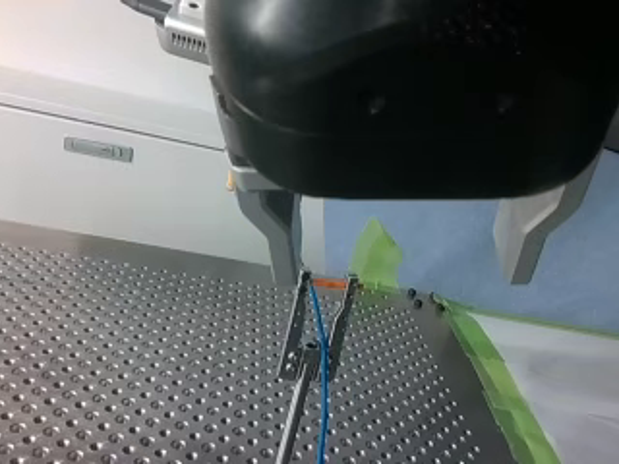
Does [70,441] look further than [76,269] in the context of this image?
No

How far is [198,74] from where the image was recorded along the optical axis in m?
1.330

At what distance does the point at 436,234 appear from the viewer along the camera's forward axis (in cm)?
98.9

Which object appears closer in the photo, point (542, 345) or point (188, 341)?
point (188, 341)

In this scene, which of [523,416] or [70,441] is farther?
[523,416]

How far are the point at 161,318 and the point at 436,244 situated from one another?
1.794 feet

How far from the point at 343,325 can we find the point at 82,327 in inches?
11.59

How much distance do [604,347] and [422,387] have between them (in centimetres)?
33.5

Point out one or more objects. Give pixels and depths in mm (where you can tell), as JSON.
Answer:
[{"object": "forked clip post", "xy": [296, 339], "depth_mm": 306}, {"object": "blue cable", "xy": [324, 397]}]

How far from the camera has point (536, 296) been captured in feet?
2.913

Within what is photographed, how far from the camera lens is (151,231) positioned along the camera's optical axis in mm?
1133

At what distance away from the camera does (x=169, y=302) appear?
58.4 cm

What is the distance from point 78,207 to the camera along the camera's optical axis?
1.115m

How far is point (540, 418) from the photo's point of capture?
1.730 ft

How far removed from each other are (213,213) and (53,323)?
63.3 cm

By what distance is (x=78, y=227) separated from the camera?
3.687 ft

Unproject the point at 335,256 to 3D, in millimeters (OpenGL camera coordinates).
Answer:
(43, -40, -957)

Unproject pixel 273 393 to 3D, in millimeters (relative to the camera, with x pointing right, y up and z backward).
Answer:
(-29, -132, -478)
